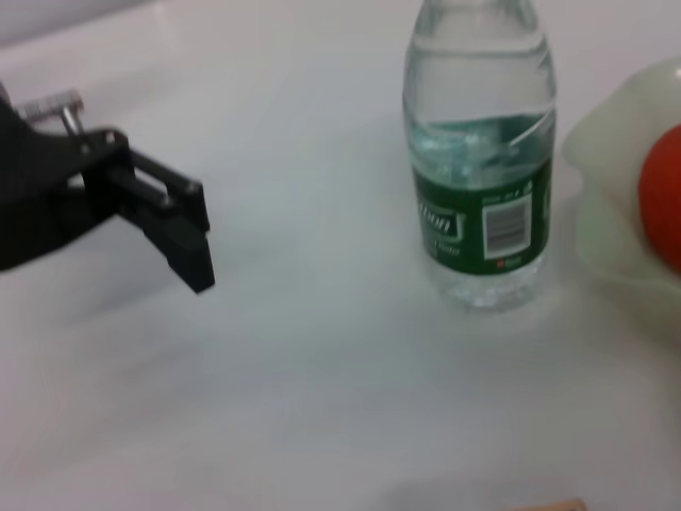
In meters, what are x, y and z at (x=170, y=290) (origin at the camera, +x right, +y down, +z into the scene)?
(-0.100, 0.019, 0.364)

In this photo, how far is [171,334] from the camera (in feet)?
1.104

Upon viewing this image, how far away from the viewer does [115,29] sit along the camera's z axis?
627 millimetres

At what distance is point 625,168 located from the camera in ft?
1.042

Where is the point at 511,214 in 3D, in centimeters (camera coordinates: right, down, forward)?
(6.5, -1.7, 25.8)

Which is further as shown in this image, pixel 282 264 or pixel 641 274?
pixel 282 264

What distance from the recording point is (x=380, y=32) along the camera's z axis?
53.2 centimetres

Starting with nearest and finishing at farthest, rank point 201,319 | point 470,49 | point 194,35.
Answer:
point 470,49
point 201,319
point 194,35

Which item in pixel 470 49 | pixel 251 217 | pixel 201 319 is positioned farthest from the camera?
pixel 251 217

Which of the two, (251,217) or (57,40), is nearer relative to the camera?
(251,217)

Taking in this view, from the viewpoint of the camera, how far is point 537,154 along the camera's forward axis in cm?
24.5

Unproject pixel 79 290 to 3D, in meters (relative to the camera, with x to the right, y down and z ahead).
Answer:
(-0.156, 0.019, 0.377)

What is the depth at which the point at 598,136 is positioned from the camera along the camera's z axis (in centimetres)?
31.8

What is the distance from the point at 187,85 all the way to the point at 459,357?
1.150 feet

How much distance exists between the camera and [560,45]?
1.544 ft

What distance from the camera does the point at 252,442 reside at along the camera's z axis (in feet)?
0.903

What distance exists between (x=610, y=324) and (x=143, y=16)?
1.771 feet

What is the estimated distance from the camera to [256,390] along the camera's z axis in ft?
0.971

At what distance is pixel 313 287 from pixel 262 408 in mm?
77

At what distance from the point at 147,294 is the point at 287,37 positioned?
0.289 metres

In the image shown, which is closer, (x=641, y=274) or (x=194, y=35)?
(x=641, y=274)

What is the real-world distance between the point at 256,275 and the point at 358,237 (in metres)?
0.061

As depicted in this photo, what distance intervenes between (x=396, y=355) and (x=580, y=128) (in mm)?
145
